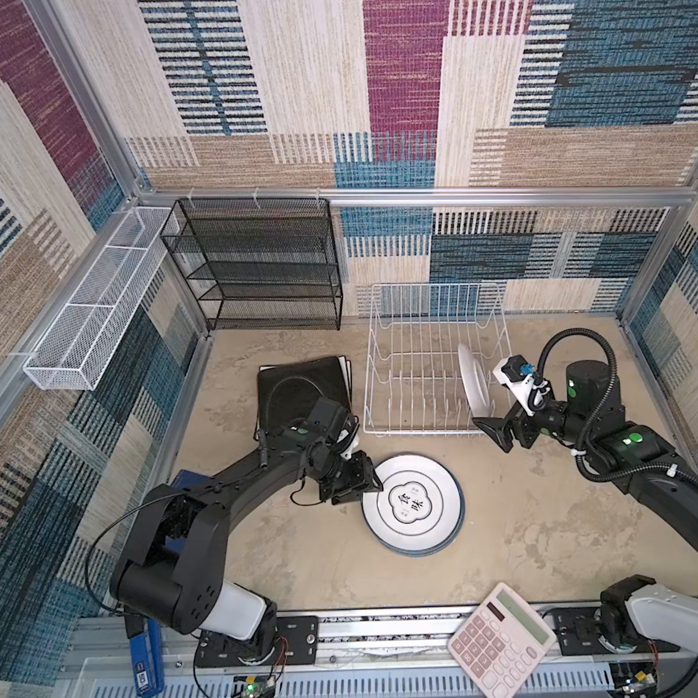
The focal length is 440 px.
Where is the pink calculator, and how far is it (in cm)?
(506, 648), 72.1 cm
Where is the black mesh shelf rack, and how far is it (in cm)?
(232, 256), 110.7 cm
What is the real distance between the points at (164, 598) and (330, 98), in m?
0.82
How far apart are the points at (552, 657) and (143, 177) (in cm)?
120.1
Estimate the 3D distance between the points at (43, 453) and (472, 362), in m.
0.77
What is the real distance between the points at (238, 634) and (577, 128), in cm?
104.9
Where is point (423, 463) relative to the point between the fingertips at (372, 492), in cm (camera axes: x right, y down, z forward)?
10.3, -4.4, 5.0
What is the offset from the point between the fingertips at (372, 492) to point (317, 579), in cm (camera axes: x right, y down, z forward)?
-9.9, 14.5, -5.0
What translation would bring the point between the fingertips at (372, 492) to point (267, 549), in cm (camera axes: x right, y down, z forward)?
-20.1, 10.6, -1.6
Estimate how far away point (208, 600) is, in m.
0.46
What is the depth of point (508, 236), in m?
1.08
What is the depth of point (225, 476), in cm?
52.1
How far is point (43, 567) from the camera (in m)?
0.70
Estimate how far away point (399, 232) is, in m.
1.06
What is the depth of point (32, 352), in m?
0.65
